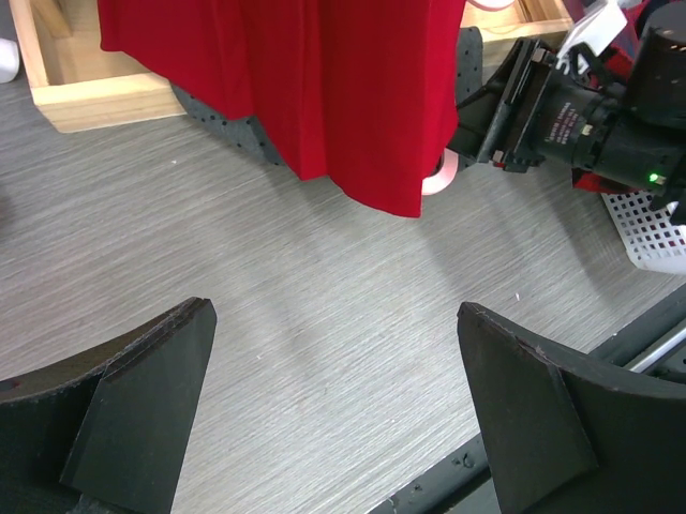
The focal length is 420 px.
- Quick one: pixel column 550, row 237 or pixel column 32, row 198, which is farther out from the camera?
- Pixel column 550, row 237 is further.
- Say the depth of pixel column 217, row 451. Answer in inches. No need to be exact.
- The depth is 14 inches.
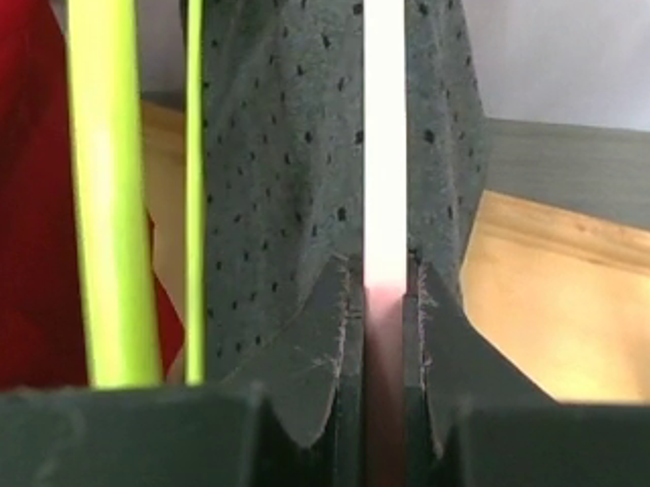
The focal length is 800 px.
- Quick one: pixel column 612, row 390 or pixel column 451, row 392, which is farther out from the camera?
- Pixel column 612, row 390 is further.
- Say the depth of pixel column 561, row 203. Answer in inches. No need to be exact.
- The depth is 26 inches.
